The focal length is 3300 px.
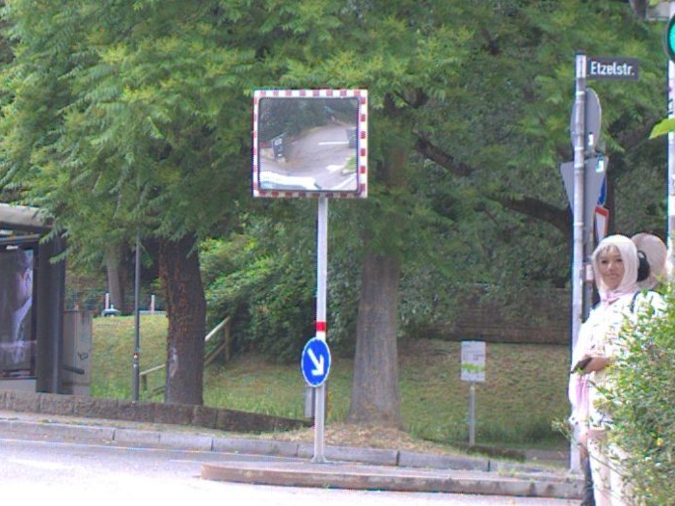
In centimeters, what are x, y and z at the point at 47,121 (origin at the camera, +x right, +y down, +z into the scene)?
(-345, -156, 3933)

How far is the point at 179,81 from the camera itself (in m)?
33.8

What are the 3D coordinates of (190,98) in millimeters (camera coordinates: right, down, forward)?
(-1485, -1546, 33389)

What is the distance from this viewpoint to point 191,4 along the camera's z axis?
1344 inches

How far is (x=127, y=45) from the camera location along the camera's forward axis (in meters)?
34.7

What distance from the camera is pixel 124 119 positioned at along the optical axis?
1332 inches

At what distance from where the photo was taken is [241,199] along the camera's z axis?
3734 centimetres

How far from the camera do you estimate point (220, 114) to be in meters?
36.3

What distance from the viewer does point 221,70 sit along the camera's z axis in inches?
1324

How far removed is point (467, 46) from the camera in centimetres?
3361

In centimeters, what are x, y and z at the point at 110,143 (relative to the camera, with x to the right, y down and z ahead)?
(-256, -124, 3732)

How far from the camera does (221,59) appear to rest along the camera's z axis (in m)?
33.5
